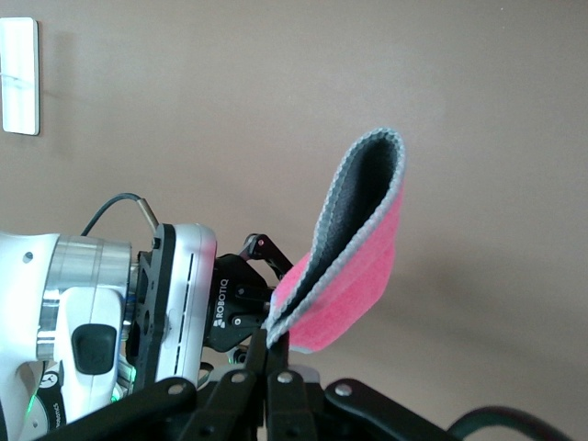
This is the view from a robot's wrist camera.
How far away from the viewer does the small bright pink fleecy towel sit? No need to be exact. Answer: 6 inches
How long is the small bright pink fleecy towel, measured along its longest visible side? No need to be exact. Answer: 4 inches
